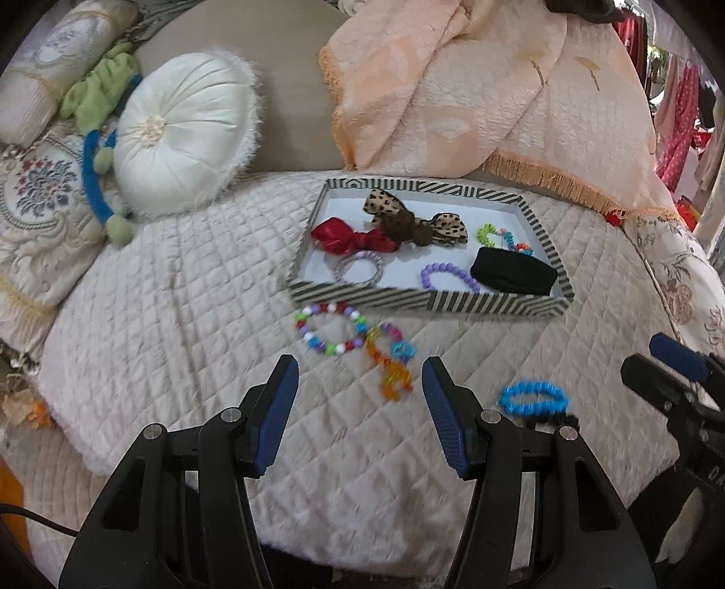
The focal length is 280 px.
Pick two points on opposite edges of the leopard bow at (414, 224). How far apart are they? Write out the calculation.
Real span ≈ 14.7 cm
Endpoints: (363, 207), (467, 242)
Span in the image = √((467 − 363)² + (242 − 207)²) = 110 px
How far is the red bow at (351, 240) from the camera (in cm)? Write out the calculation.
Real span ≈ 10.5 cm
Endpoints: (312, 230), (394, 251)
Span in the image = √((394 − 312)² + (251 − 230)²) = 85 px
Depth = focal length × real span / span in the image = 280 × 10.5 / 85 = 34.6 cm
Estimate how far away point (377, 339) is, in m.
0.273
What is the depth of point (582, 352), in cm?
24.4
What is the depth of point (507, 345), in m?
0.260
